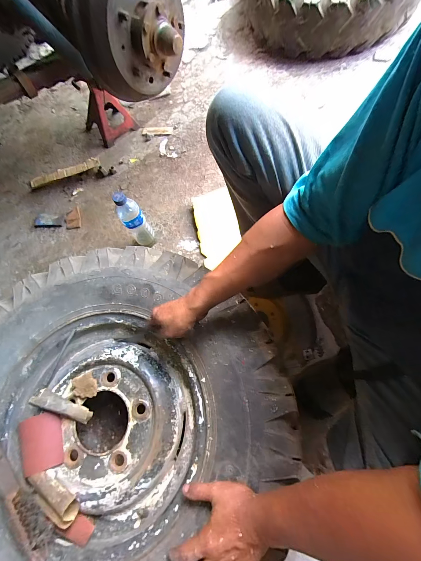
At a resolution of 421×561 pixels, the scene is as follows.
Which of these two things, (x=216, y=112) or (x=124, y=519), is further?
(x=124, y=519)

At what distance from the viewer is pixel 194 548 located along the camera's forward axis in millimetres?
351

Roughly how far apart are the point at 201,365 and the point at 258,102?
0.451m

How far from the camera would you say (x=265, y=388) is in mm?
452

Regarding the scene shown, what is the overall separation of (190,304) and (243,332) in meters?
0.148

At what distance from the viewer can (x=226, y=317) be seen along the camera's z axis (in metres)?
0.504

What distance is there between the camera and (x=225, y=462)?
16.40 inches

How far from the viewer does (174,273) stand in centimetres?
55.7

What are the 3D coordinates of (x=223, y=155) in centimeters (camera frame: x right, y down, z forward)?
(2.1, -20.2, 39.4)

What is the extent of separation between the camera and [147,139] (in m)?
0.967

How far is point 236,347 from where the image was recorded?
18.75 inches

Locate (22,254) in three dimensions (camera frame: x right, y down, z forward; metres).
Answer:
(-0.636, -0.089, 0.829)

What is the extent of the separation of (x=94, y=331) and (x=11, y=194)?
77.4cm

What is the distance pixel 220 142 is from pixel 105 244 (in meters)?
0.588

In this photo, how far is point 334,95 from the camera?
96.2 centimetres

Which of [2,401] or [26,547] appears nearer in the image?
[26,547]

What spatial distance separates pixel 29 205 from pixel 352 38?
1233mm

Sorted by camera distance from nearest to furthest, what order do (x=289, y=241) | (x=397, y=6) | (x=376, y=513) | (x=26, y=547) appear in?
(x=376, y=513)
(x=289, y=241)
(x=26, y=547)
(x=397, y=6)

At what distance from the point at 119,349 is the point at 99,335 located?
0.079 metres

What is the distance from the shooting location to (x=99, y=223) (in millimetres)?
870

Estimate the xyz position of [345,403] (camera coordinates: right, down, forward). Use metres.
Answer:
(0.317, 0.291, 0.576)

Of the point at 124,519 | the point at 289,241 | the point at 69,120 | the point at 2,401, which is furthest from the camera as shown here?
the point at 69,120
